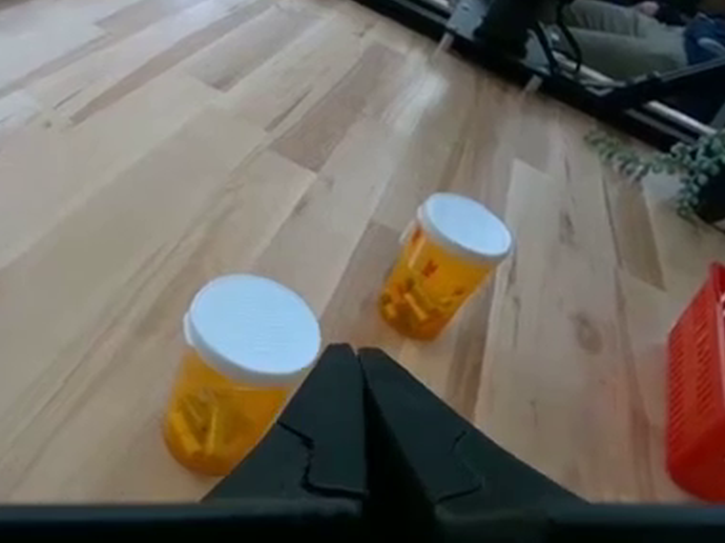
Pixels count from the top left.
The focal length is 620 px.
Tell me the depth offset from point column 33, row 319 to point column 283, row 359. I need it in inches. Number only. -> -2.0
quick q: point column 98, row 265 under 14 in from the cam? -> Yes
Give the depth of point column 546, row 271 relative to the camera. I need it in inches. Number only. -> 17.1
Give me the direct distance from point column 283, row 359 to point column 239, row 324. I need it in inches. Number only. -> 0.7
